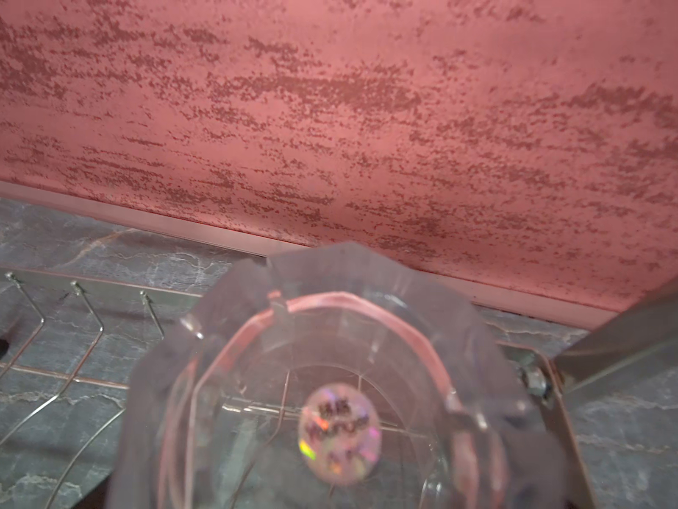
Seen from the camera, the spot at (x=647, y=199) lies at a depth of 18.0 cm.
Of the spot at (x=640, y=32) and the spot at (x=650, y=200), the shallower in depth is the spot at (x=640, y=32).
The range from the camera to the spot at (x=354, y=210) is 22.8 cm.
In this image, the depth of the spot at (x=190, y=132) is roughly 20.1 cm.
